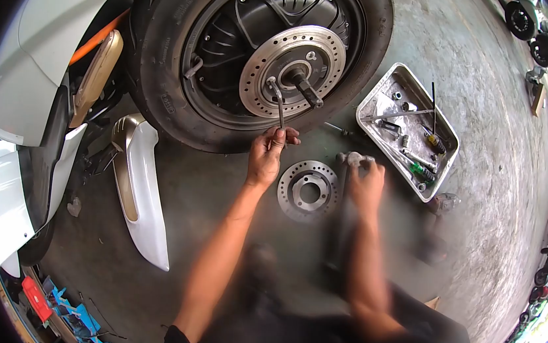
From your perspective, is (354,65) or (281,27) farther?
(354,65)

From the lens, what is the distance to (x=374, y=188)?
0.396 m

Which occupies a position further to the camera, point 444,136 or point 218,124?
point 444,136

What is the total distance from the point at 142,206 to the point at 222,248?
0.346 meters

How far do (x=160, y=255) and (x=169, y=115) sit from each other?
50.6 centimetres

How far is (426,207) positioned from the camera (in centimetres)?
54.1

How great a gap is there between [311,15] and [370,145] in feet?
1.332

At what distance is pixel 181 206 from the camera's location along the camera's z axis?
558mm

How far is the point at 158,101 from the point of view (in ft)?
0.750

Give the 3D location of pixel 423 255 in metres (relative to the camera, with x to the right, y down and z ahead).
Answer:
(0.558, 0.320, 0.560)

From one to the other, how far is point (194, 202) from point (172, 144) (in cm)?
18.1

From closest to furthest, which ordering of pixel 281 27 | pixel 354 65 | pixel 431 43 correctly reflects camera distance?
pixel 281 27 < pixel 354 65 < pixel 431 43

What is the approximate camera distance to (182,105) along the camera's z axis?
271mm

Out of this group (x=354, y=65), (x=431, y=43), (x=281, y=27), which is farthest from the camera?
(x=431, y=43)

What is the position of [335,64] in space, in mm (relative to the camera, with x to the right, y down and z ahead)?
(97, -171, 280)

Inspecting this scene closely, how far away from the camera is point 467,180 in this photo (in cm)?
54.7

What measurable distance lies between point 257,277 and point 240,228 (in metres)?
0.225

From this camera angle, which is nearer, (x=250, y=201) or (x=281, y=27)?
(x=281, y=27)

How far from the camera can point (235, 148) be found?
42.1 centimetres

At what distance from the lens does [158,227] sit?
20.83 inches

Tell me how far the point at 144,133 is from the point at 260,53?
45.7cm

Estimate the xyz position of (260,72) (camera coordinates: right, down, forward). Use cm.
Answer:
(-1.9, -12.9, 24.4)

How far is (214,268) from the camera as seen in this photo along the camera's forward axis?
309mm
